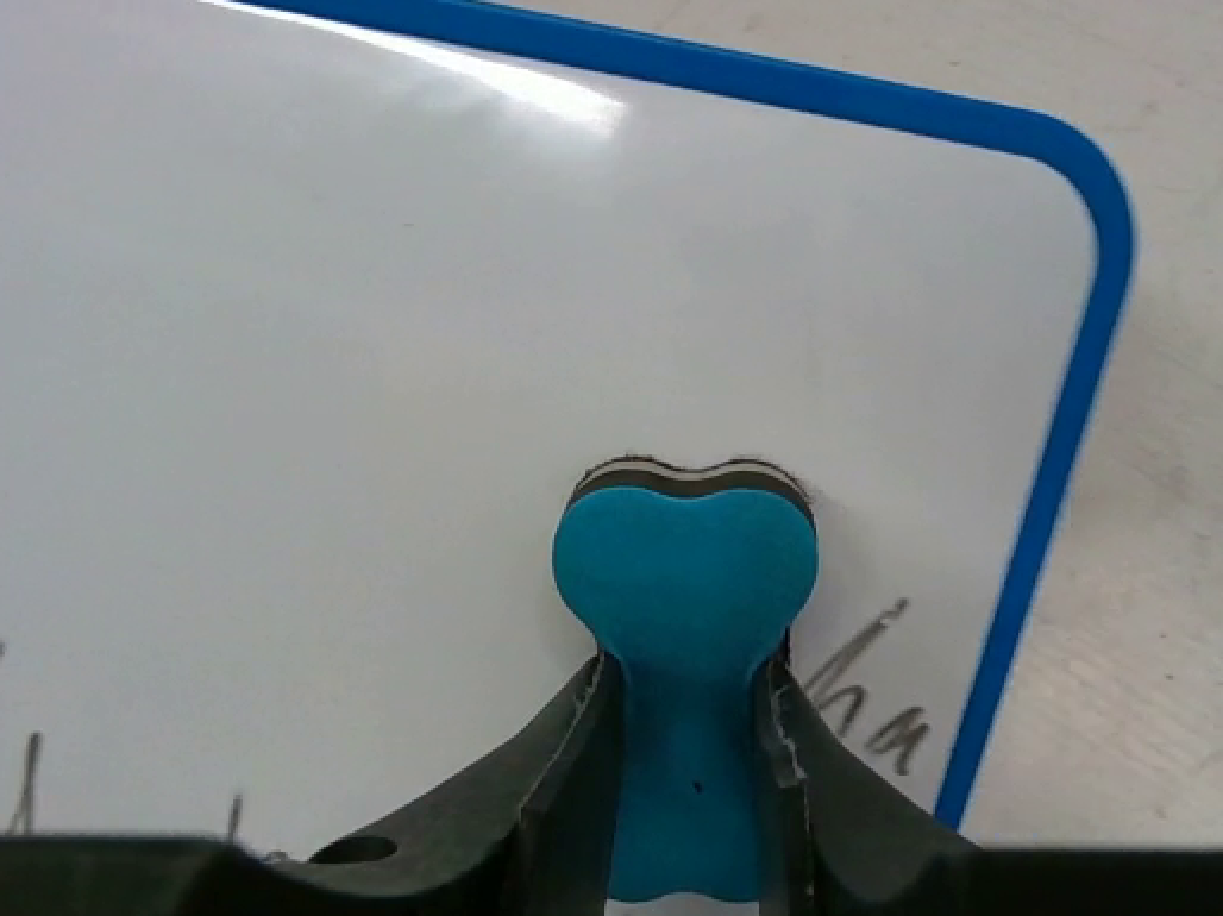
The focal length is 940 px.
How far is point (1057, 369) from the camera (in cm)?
14.2
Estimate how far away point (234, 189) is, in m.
0.136
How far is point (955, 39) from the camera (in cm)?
25.5
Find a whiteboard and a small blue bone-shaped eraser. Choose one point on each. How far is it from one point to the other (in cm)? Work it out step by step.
Whiteboard: at (324, 291), depth ≈ 14.2 cm
Small blue bone-shaped eraser: at (688, 567), depth ≈ 13.4 cm
Difference in the image plane ≈ 7.0 cm
Depth difference = 14.2 - 13.4 = 0.8 cm
Distance = √(difference in the image plane² + depth difference²) = √(7.0² + 0.8²) = 7.0 cm
